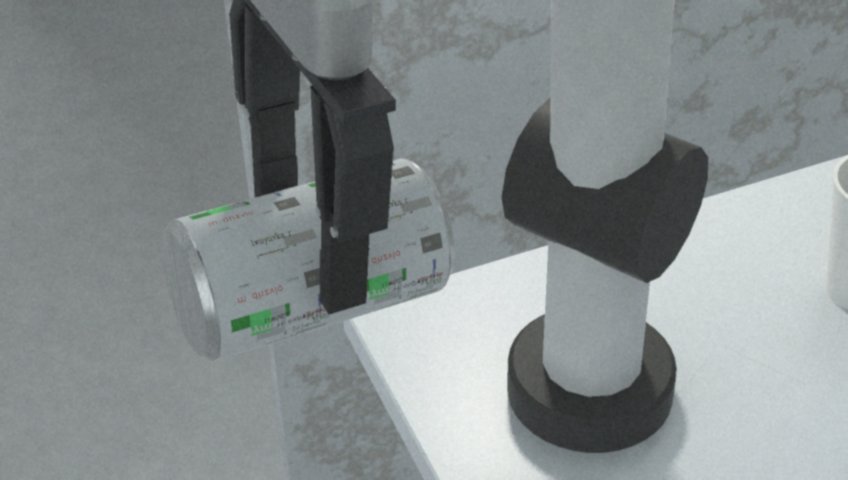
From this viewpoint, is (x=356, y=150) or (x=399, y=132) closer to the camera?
(x=356, y=150)

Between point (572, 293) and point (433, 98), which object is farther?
point (433, 98)

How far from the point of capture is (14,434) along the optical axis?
2.208 metres

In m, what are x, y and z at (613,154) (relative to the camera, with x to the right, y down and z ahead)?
(0.114, -0.052, 0.899)

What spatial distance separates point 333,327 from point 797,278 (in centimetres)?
49.8

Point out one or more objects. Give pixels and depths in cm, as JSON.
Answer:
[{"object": "can", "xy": [275, 264], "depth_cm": 64.9}]

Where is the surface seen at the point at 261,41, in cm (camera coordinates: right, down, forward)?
(-7.0, -8.6, 64.5)

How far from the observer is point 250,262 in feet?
2.117

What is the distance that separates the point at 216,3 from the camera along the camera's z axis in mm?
3079

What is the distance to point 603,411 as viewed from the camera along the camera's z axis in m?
1.035

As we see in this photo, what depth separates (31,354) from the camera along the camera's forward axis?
91.80 inches

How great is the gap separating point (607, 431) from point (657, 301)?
0.167m

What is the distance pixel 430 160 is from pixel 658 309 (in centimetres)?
32.6

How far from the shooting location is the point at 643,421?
3.408ft

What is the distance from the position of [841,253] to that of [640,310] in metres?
0.206

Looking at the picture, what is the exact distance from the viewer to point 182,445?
2185 mm

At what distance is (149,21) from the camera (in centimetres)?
303.4

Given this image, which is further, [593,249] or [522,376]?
[522,376]
